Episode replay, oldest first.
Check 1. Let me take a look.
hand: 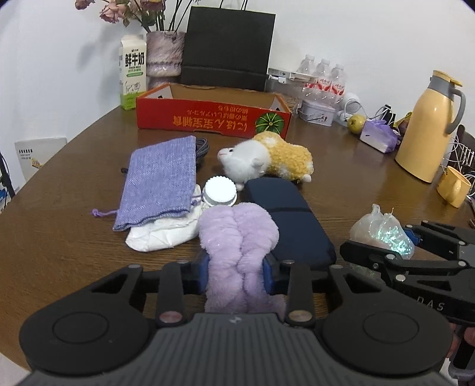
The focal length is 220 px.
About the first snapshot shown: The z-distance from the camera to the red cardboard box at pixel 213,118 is 0.418 meters.
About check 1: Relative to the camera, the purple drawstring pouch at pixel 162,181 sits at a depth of 0.245 meters.
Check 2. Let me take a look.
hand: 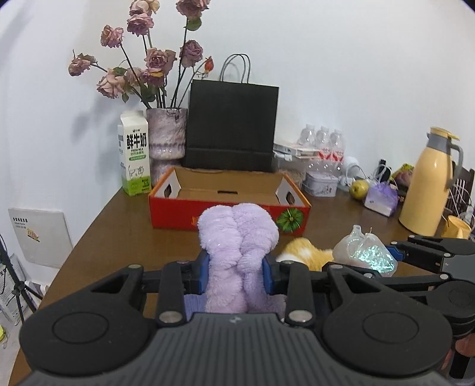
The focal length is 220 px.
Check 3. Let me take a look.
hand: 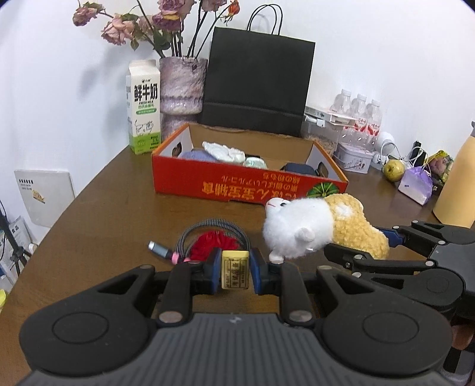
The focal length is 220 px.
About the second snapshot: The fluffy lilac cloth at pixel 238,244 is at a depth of 0.137 meters.
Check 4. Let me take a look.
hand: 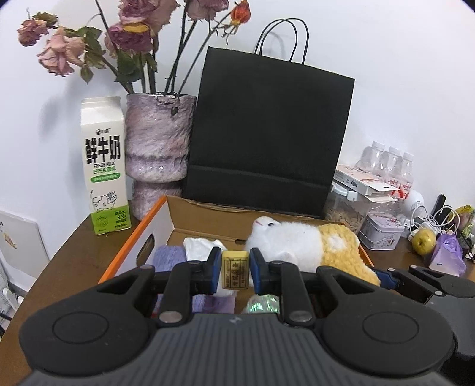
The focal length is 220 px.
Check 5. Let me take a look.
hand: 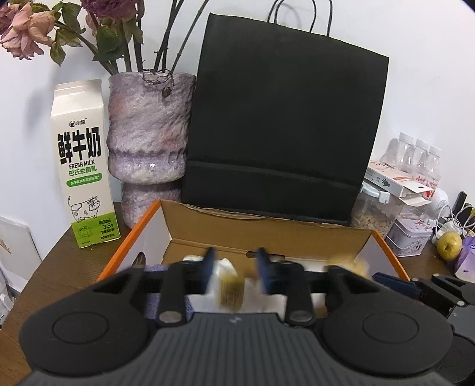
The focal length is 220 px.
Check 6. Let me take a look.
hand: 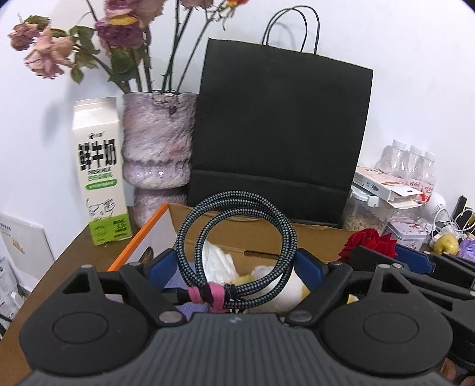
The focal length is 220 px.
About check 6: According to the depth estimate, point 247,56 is 0.256 meters from the camera.
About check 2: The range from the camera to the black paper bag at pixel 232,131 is 0.600 meters.
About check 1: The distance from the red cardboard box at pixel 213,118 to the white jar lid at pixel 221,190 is 0.226 meters.
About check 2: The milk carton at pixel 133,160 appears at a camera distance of 0.541 meters.
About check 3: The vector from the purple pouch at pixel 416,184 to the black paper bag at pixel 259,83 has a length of 0.501 meters.
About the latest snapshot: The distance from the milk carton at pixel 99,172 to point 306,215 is 0.324 meters.
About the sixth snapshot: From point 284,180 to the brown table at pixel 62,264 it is 0.373 meters.
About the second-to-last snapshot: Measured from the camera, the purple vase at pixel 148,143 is 0.247 meters away.
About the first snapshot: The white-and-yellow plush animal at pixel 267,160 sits 0.292 meters from the camera.
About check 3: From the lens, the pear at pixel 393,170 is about 0.529 meters away.
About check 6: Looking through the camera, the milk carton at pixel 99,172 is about 0.274 meters away.
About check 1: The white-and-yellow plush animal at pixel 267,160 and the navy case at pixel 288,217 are 0.104 meters apart.
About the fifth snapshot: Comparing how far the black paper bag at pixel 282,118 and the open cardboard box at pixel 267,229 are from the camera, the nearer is the black paper bag.
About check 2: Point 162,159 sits 0.588 meters from the camera.
